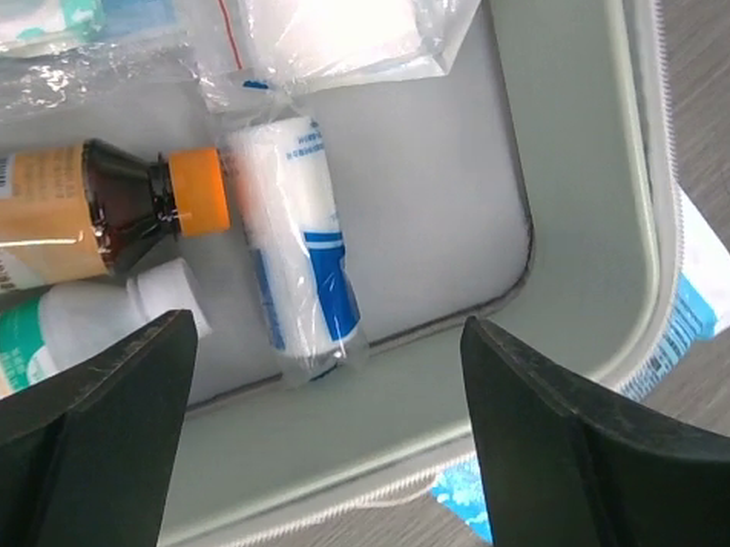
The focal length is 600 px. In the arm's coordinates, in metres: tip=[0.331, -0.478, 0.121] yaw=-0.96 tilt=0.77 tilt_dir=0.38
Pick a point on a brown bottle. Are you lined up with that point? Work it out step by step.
Brown bottle: at (43, 216)
Spot straight below the gripper: (291, 284)
Offset right in the picture ≈ -0.075 m
Offset up in the picture ≈ 0.024 m
Picture right, in the arm's axes = (cos(yaw), sin(yaw)) = (cos(-0.96), sin(-0.96)) = (0.574, -0.819)
Picture up, in the arm's axes = (-sin(yaw), cos(yaw)) = (0.819, 0.574)
Move = offset right × picture right + offset up × picture up = -0.075 × (0.574, -0.819) + 0.024 × (0.819, 0.574) = (-0.023, 0.075) m
Target = tip + move = (0.331, -0.478) + (-0.023, 0.075) = (0.308, -0.403) m
Distance to move = √((-0.023)² + 0.075²) = 0.078 m
Lined up (within 0.02 m)? 0.078 ≥ 0.02, so no
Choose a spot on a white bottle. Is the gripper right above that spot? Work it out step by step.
White bottle: at (60, 330)
Spot straight below the gripper: (291, 284)
Offset right in the picture ≈ -0.074 m
Offset up in the picture ≈ -0.012 m
Picture right, in the arm's axes = (cos(yaw), sin(yaw)) = (cos(-0.96), sin(-0.96)) = (0.574, -0.819)
Picture up, in the arm's axes = (-sin(yaw), cos(yaw)) = (0.819, 0.574)
Move = offset right × picture right + offset up × picture up = -0.074 × (0.574, -0.819) + (-0.012) × (0.819, 0.574) = (-0.052, 0.054) m
Target = tip + move = (0.331, -0.478) + (-0.052, 0.054) = (0.279, -0.424) m
Distance to move = √((-0.052)² + 0.054²) = 0.075 m
Lined up (within 0.02 m)? 0.075 ≥ 0.02, so no
